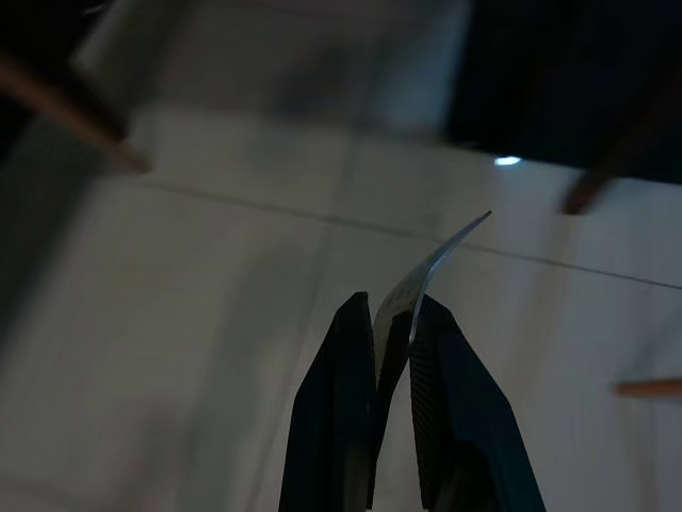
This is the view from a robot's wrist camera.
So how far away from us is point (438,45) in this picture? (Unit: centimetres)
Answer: Point (438,45) sits about 100.2 centimetres away.
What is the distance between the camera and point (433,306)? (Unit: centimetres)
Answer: Approximately 9.2 centimetres.
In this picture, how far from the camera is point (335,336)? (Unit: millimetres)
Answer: 86 millimetres.
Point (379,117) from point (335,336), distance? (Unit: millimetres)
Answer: I'd say 910 millimetres.
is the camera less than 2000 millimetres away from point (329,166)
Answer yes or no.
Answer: Yes
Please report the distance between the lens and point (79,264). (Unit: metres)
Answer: Close to 0.849 metres.
